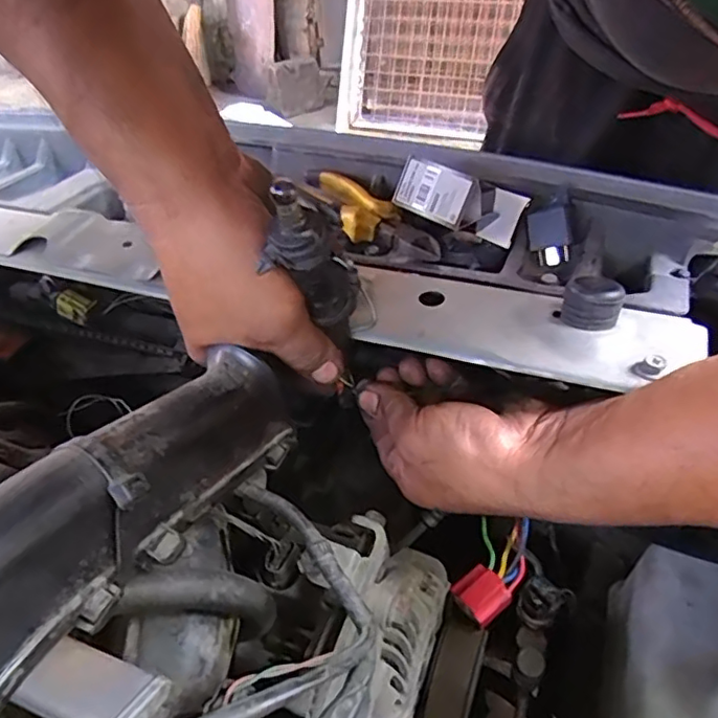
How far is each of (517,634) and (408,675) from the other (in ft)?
0.42

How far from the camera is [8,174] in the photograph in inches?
23.36

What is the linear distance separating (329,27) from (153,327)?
2533 millimetres

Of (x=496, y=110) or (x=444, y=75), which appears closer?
(x=496, y=110)

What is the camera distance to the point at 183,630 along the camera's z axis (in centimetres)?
28.5

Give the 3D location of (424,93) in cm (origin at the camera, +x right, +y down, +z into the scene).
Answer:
(24.3, -98.4, 222.2)

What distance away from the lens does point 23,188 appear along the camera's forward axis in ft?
1.88

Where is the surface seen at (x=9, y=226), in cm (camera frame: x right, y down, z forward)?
(-28.0, -10.6, 48.0)

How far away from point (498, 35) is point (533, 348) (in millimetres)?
2144

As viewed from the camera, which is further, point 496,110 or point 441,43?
point 441,43

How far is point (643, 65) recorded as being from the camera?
402mm

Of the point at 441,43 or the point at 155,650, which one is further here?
the point at 441,43

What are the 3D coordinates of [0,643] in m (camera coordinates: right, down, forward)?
(-0.113, 0.090, 0.190)

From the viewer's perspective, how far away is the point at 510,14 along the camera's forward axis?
2.07 metres

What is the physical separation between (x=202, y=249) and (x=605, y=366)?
0.690ft

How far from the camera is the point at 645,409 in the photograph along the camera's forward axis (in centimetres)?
27.2

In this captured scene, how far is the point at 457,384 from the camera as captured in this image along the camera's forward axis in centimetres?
40.8

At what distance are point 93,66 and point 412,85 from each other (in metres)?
2.21

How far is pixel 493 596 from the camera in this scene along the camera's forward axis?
0.38 meters

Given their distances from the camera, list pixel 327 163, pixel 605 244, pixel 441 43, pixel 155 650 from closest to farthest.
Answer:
pixel 155 650 → pixel 605 244 → pixel 327 163 → pixel 441 43

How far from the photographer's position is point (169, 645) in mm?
282

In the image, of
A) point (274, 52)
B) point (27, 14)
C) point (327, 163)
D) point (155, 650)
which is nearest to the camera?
point (27, 14)

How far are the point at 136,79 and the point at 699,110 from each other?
0.40 m
